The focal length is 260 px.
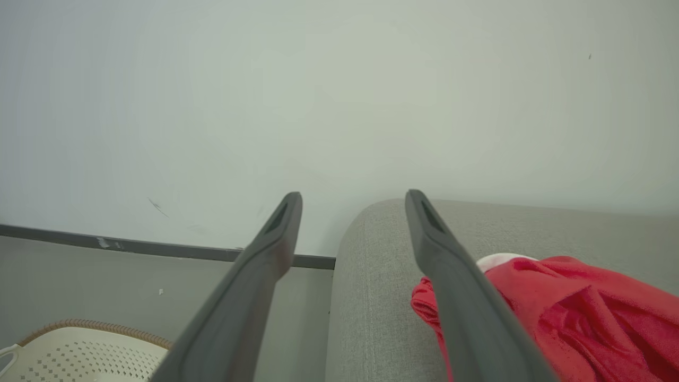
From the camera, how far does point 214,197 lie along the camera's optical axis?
0.597 meters

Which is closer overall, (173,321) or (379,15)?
(379,15)

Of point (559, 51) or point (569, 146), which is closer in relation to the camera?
point (559, 51)

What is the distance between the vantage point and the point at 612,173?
491 millimetres

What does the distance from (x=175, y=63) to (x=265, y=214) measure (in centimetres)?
34.1

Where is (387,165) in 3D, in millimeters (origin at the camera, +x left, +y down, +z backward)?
(-94, -48, -523)

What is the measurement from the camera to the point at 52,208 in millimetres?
651

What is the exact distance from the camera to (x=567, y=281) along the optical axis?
5.40 inches

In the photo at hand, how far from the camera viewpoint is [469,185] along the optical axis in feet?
1.752

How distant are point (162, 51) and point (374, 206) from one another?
1.452 ft

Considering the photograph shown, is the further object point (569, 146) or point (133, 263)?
point (133, 263)

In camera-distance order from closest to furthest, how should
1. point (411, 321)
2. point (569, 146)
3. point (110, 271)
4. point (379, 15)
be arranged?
point (411, 321) < point (379, 15) < point (569, 146) < point (110, 271)

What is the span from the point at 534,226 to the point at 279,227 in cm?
40.0

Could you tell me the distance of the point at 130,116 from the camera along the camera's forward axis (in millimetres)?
501

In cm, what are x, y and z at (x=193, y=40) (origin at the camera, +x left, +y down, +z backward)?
(23.9, -24.5, -42.1)

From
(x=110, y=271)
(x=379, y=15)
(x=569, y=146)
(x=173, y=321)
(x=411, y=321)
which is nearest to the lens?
(x=411, y=321)

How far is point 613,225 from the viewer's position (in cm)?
37.4

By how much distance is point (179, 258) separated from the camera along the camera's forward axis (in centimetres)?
71.0

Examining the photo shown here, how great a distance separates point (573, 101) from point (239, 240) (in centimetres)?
74.1

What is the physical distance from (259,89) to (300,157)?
145 mm

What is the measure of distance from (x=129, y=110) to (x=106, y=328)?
387 mm

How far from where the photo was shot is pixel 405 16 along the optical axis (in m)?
0.382

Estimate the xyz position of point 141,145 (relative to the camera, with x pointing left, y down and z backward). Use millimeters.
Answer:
(411, -92, -535)
